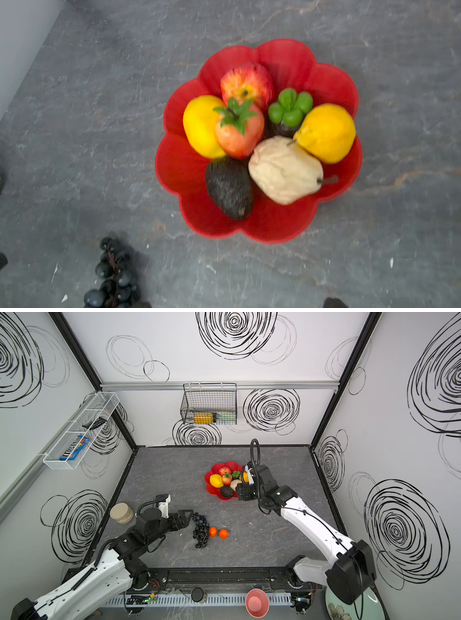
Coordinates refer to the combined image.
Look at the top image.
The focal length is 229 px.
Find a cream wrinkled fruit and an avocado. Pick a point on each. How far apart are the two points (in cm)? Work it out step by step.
Cream wrinkled fruit: at (284, 169), depth ≈ 23.3 cm
Avocado: at (230, 187), depth ≈ 25.2 cm
Difference across the image ≈ 5.9 cm
Depth difference = 25.2 − 23.3 = 1.9 cm
Distance = √(difference across the image² + depth difference²) = √(5.9² + 1.9²) = 6.2 cm
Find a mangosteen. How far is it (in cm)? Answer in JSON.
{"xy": [289, 110], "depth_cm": 26.0}
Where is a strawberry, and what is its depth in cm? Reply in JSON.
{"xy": [238, 132], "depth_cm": 23.9}
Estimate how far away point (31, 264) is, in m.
0.37
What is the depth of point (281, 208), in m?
0.27
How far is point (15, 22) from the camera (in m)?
0.54
